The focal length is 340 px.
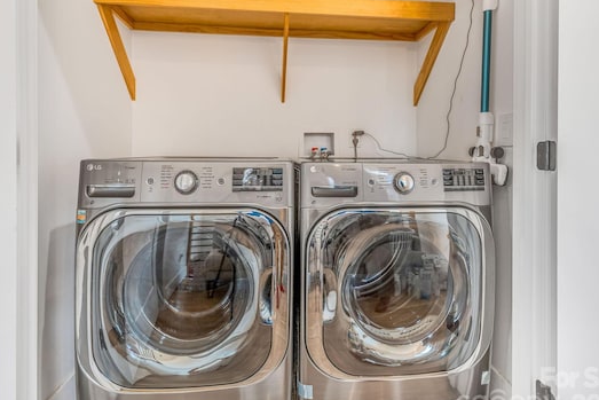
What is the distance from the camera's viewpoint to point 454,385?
1220mm

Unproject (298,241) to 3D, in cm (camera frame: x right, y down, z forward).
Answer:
(-1, 14, 117)

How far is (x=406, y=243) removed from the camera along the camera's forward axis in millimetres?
1208

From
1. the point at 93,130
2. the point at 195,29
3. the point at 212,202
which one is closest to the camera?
the point at 212,202

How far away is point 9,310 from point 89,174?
16.6 inches

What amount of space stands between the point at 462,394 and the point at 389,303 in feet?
1.31

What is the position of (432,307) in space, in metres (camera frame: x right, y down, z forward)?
(0.47, 0.38, 1.23)

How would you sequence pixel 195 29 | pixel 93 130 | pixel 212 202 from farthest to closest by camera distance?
pixel 195 29 > pixel 93 130 > pixel 212 202

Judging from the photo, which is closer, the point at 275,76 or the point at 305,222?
the point at 305,222

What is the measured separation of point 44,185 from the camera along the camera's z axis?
111cm

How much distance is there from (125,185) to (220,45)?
120 centimetres

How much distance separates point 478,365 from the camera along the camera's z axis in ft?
3.99

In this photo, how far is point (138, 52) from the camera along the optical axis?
185cm

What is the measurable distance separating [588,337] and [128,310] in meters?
1.37

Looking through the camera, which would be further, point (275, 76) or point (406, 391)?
point (275, 76)

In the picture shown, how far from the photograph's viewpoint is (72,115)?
1280mm

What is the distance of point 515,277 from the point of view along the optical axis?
1171 millimetres

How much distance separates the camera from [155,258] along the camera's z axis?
1116 mm

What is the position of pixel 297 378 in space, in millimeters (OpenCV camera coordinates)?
(-10, 624, 1195)

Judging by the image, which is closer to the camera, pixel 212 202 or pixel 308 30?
pixel 212 202

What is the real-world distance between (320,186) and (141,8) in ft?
4.29

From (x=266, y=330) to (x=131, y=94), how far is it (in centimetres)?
149

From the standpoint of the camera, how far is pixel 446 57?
1.71m
